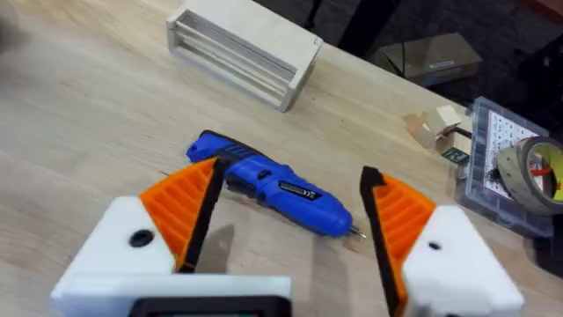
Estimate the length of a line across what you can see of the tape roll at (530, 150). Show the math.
True size: about 9.9 cm
Edges: (530, 138), (530, 210)
Size in the image = 210 - 138 = 72 px
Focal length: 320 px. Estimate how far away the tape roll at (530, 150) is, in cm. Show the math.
Distance from the camera = focal length * true size / size in the image = 320 * 9.9 / 72 = 44.0 cm
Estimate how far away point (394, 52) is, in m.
1.776
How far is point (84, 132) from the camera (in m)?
0.366
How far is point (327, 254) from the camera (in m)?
0.377
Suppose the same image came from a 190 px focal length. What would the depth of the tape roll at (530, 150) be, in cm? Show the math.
Distance from the camera = focal length * true size / size in the image = 190 * 9.9 / 72 = 26.1 cm
